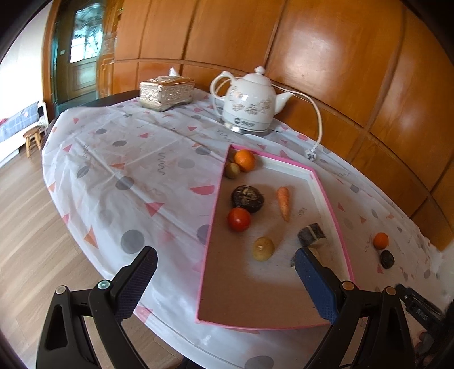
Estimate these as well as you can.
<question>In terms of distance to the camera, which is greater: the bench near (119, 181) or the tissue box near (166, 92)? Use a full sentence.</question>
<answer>In terms of distance to the camera, between the bench near (119, 181) and the tissue box near (166, 92) the larger belongs to the tissue box.</answer>
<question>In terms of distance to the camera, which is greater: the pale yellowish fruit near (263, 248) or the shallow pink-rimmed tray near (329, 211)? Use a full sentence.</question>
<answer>In terms of distance to the camera, between the pale yellowish fruit near (263, 248) and the shallow pink-rimmed tray near (329, 211) the larger belongs to the shallow pink-rimmed tray.</answer>
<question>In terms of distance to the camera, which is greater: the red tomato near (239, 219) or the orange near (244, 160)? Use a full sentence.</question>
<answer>In terms of distance to the camera, between the red tomato near (239, 219) and the orange near (244, 160) the larger belongs to the orange.</answer>
